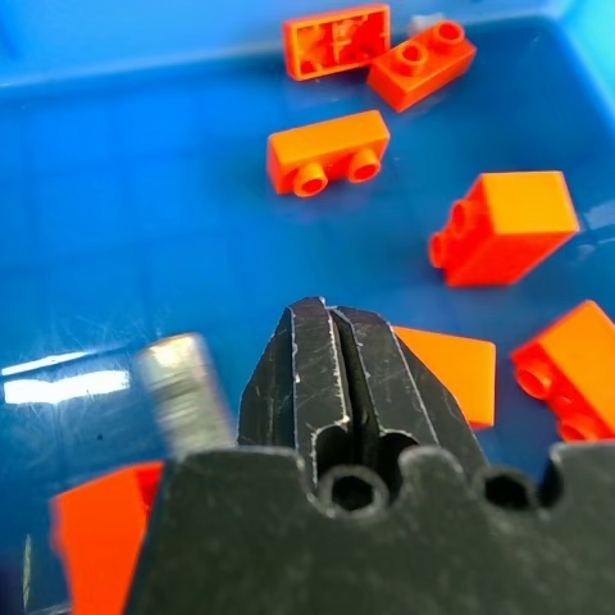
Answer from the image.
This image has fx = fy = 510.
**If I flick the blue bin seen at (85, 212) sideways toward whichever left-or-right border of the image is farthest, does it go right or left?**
right

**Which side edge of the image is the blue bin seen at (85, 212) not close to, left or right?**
right

